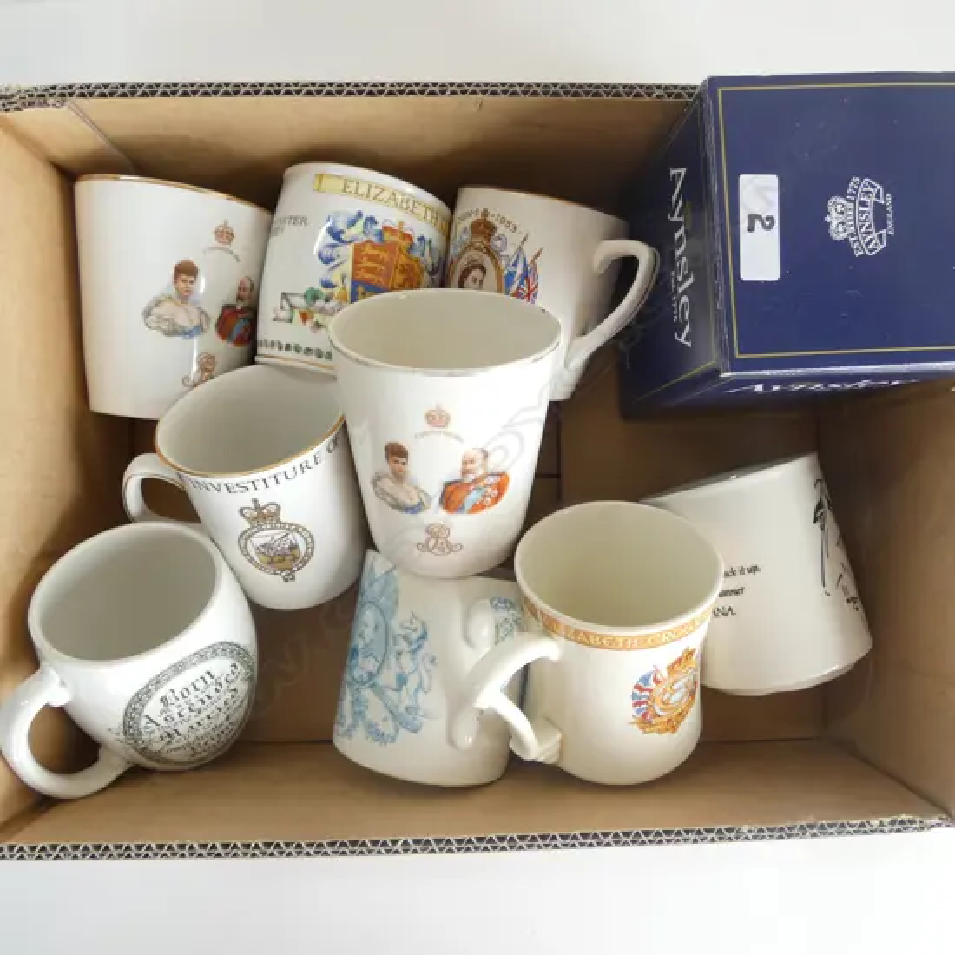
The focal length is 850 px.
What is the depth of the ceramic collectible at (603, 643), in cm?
36.0
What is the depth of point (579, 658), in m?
0.32
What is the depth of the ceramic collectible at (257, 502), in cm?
38.1
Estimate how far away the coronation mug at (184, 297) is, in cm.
36.7
